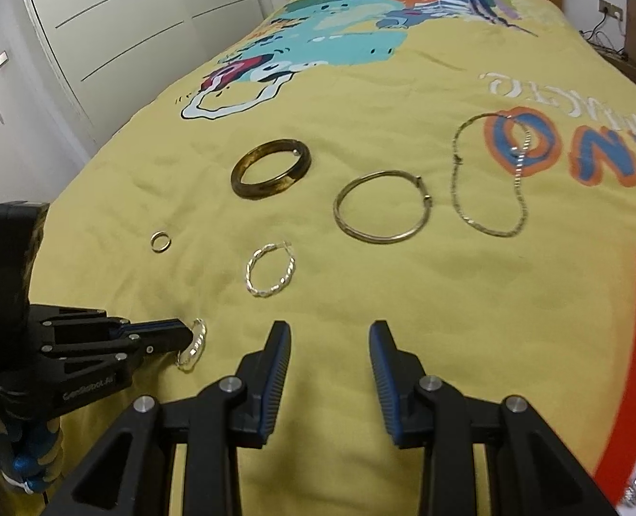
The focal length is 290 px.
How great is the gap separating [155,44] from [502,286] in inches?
60.40

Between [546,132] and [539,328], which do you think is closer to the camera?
[539,328]

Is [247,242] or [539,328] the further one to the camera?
[247,242]

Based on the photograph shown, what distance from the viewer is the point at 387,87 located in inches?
12.08

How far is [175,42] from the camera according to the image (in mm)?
1015

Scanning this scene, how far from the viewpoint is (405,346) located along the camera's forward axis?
13.8 cm

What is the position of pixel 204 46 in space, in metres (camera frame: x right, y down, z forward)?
(-0.623, -1.122, 1.172)

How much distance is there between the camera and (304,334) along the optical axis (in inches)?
6.27

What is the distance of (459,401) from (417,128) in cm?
24.1

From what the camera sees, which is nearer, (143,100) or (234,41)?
(143,100)

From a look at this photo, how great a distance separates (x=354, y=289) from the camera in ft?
0.545

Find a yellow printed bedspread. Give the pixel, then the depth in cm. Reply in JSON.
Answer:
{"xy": [382, 121], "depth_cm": 25.9}

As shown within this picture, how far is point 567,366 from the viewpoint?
0.337 ft

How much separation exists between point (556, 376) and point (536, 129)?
0.234m

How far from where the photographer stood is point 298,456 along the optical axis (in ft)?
0.392

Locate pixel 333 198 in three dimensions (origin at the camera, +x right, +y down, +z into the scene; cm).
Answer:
(1.1, -4.4, 21.4)

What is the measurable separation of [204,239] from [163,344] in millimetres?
95

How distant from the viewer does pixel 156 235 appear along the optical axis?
25.3cm
